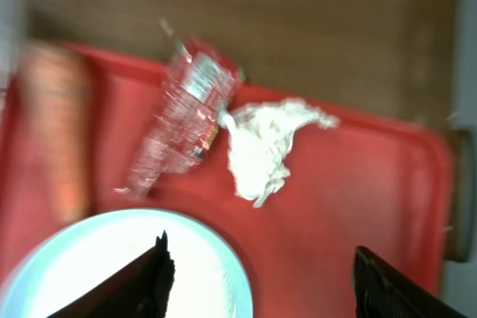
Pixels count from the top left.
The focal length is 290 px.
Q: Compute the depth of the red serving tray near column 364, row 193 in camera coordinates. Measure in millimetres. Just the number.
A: 297
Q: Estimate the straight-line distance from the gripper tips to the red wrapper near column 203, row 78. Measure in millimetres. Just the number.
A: 172
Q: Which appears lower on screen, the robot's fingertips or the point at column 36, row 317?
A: the point at column 36, row 317
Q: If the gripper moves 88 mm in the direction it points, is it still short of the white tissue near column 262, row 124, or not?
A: yes
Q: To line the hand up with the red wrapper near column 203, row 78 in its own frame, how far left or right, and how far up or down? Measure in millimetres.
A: left by 46, up by 30
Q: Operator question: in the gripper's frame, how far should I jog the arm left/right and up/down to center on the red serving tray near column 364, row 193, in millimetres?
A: right by 107, down by 90
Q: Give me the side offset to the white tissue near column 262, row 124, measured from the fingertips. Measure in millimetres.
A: right by 1
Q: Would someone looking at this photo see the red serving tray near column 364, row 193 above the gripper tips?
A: yes
